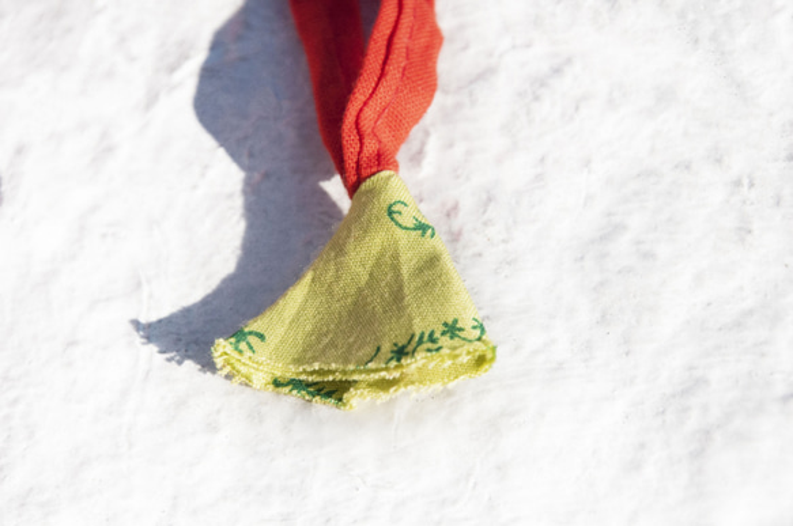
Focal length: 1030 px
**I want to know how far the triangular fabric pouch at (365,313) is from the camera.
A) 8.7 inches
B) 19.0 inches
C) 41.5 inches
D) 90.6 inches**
A

